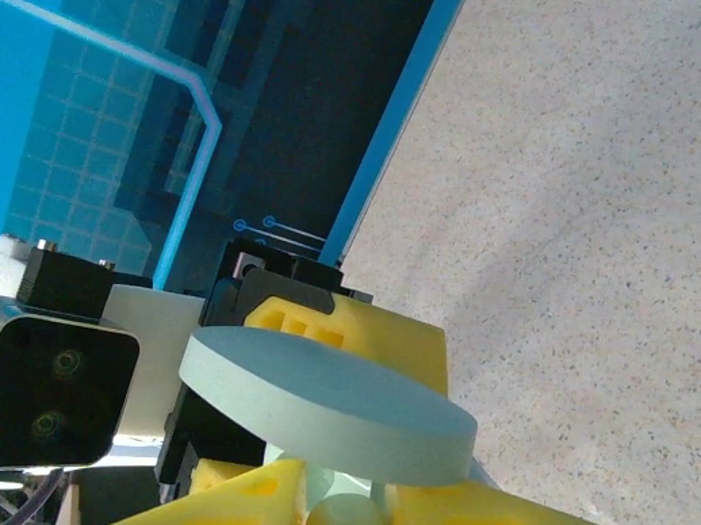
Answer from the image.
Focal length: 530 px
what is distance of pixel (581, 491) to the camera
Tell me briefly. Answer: The z-distance from the camera to pixel (581, 491) is 374 mm.
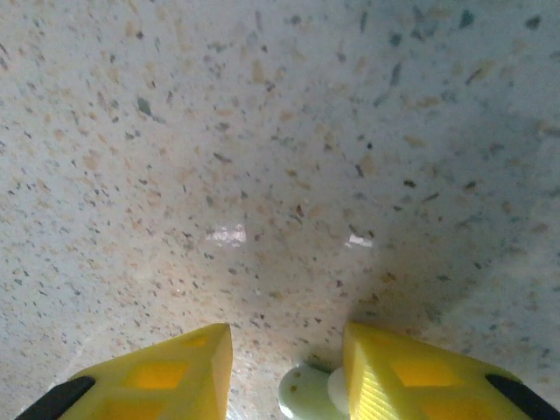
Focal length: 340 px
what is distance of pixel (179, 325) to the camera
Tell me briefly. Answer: The z-distance from the camera to pixel (179, 325) is 117 mm.
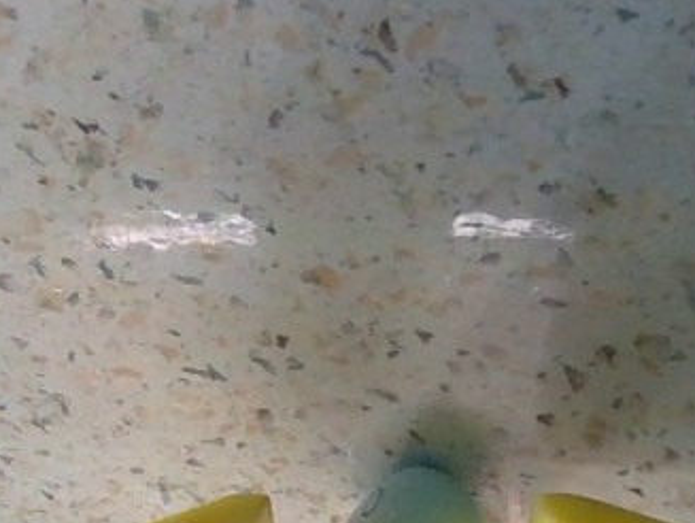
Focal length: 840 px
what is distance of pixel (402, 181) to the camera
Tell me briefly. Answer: The z-distance from the camera to pixel (402, 181) is 83 mm.
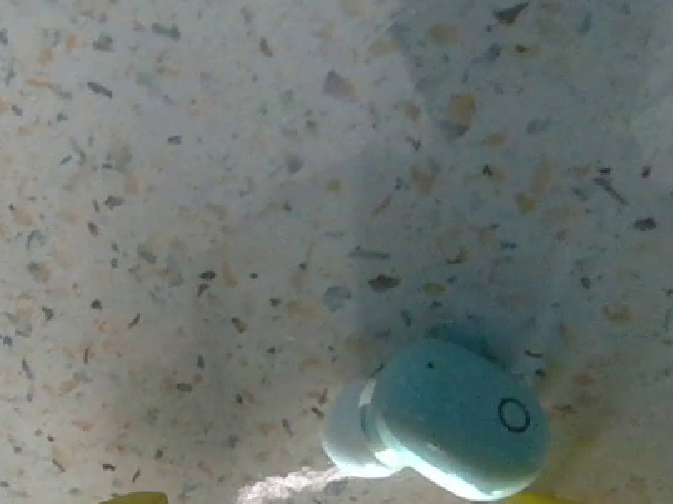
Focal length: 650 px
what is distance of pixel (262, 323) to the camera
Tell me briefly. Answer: The z-distance from the camera to pixel (262, 323) is 88 mm.
